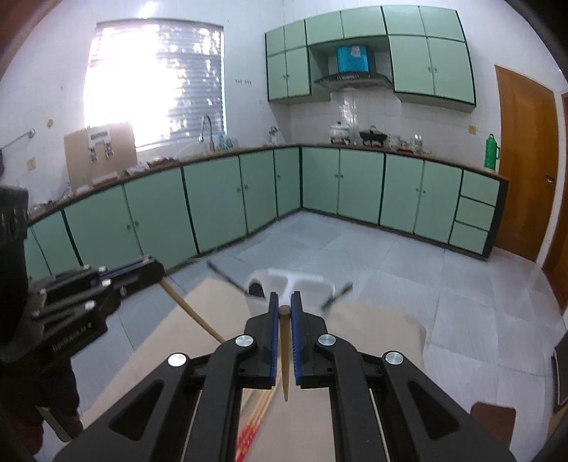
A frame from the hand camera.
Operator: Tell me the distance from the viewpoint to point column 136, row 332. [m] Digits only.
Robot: 0.963
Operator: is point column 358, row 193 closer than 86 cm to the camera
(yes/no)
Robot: No
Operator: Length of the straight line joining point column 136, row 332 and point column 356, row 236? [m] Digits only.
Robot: 1.866
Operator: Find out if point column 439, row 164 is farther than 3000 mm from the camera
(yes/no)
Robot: No
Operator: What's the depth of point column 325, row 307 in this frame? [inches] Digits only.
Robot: 12.8
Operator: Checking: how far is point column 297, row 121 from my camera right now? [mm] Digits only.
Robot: 2700
